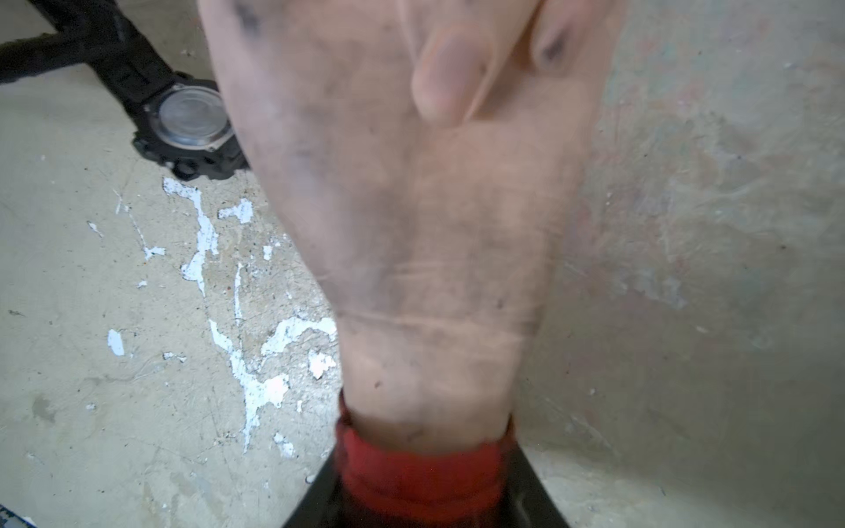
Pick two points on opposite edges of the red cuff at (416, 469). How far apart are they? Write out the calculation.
Real size ≈ 3.8 cm
Endpoints: (335, 455), (504, 485)
Apparent size = √((504 − 335)² + (485 − 455)²) = 172 px
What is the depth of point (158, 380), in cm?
18.0
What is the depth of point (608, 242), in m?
0.132
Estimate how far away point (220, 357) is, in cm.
17.1
